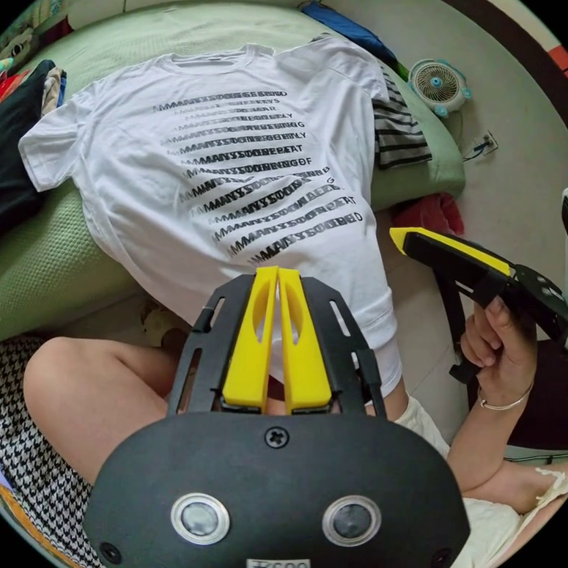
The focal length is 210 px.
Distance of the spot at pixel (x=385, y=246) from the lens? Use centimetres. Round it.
The camera depth at the spot at pixel (x=385, y=246) is 93 cm.

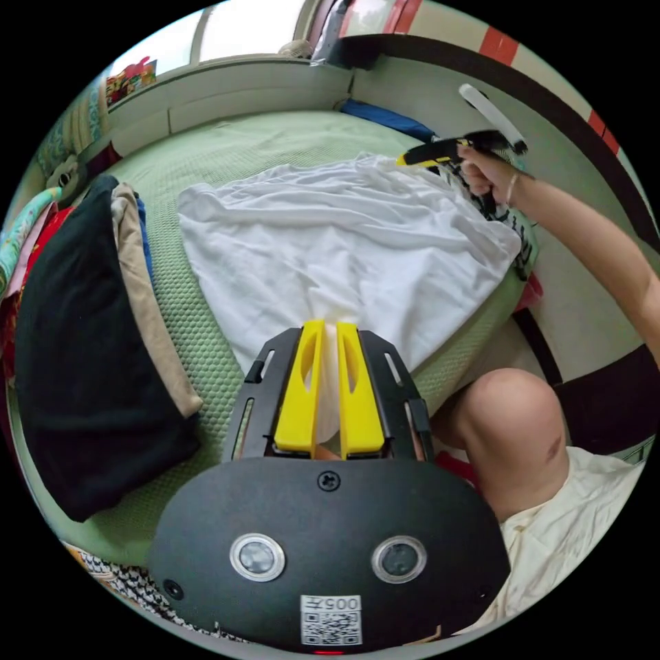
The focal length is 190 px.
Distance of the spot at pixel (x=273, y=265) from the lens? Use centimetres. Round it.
The camera depth at the spot at pixel (x=273, y=265) is 19 cm.

